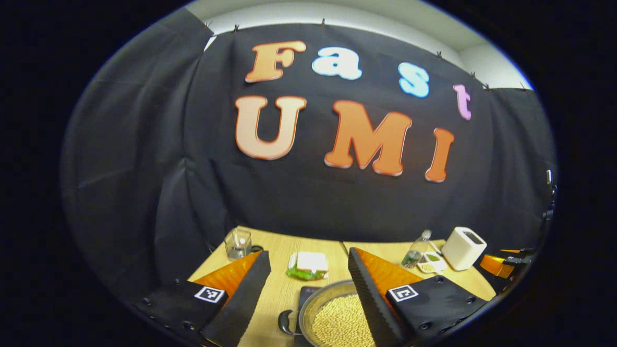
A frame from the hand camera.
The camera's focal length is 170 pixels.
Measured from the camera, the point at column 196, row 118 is 0.632 meters away.
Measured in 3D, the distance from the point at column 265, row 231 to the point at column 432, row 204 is 0.821 meters.
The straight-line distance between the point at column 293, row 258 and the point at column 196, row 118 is 0.806 meters.
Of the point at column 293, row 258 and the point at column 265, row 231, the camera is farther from the point at column 265, row 231.
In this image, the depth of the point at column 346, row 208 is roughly 0.668 meters.
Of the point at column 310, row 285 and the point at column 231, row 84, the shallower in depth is the point at column 310, row 285.
